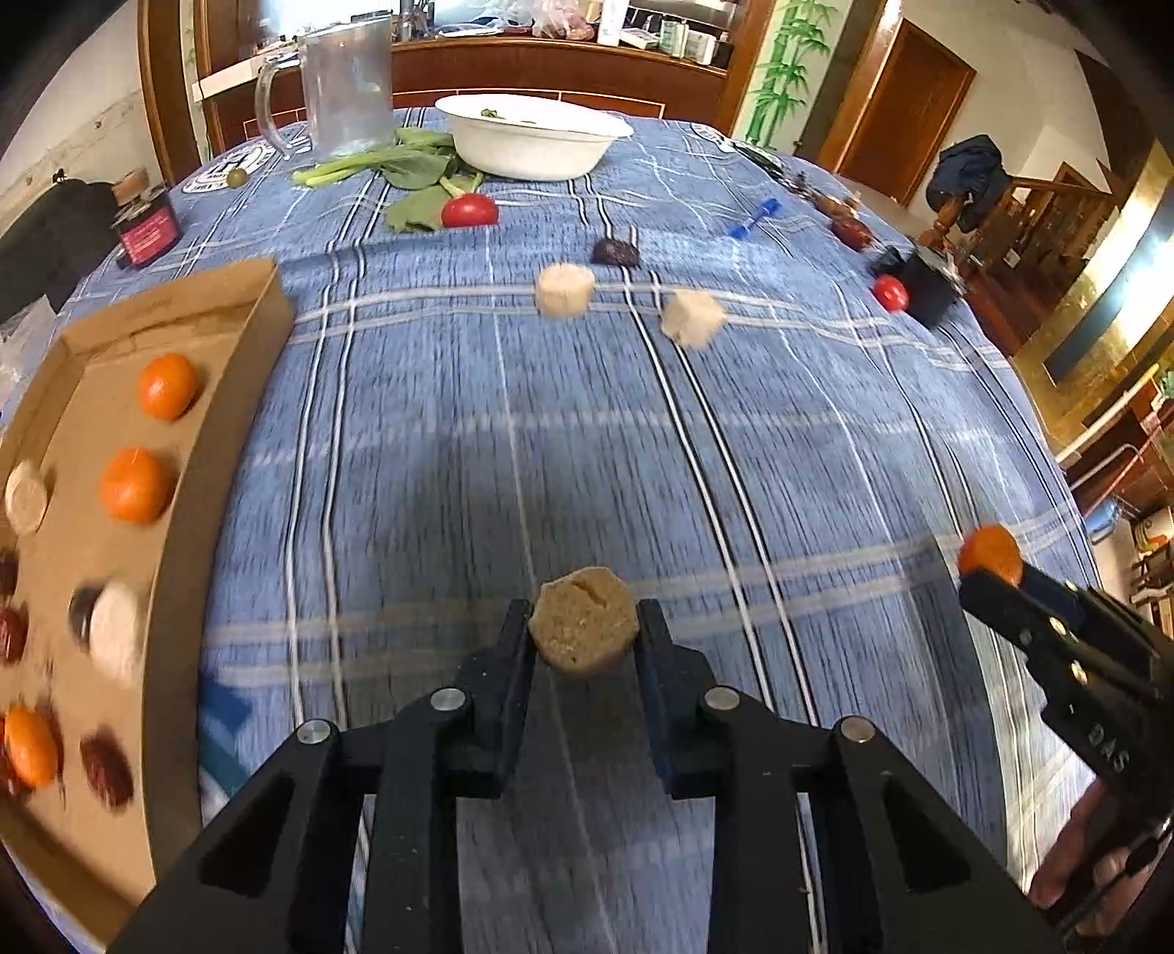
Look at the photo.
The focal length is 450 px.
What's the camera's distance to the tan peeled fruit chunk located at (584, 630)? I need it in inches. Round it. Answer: It's about 4 inches away.
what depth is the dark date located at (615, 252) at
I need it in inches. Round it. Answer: The camera is 9 inches from the dark date located at (615, 252).
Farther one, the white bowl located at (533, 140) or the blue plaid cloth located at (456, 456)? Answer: My answer is the white bowl.
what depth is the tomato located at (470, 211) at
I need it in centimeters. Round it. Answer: Approximately 21 centimeters.
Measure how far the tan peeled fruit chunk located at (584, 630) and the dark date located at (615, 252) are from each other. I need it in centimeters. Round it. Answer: They're about 21 centimeters apart.
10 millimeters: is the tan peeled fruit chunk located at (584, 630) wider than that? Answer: Yes
